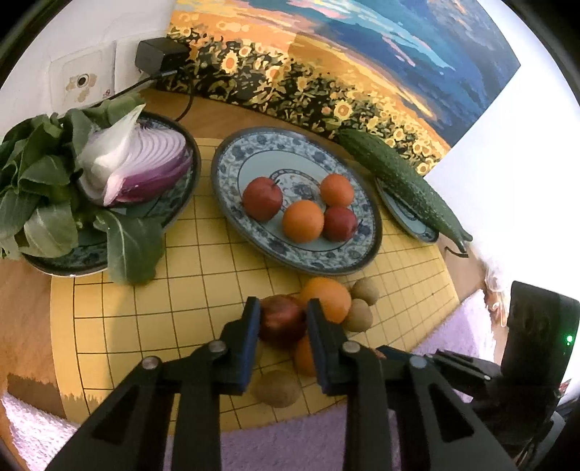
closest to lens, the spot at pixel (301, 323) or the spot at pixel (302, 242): the spot at pixel (301, 323)
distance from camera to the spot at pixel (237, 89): 25.0 cm
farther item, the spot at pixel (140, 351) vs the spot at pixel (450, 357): the spot at pixel (450, 357)
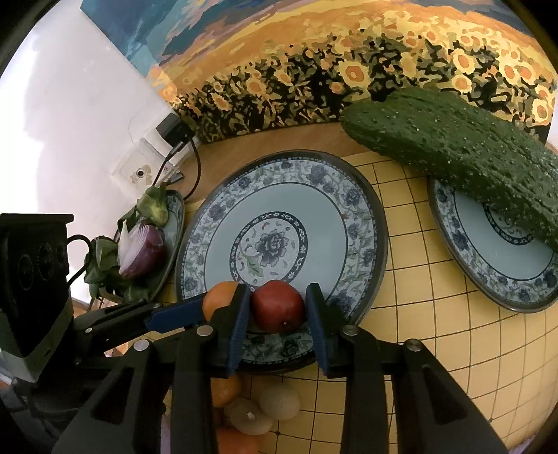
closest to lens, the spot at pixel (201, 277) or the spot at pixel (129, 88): the spot at pixel (201, 277)
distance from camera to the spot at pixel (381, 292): 11.6 cm
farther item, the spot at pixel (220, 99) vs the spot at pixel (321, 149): the spot at pixel (220, 99)
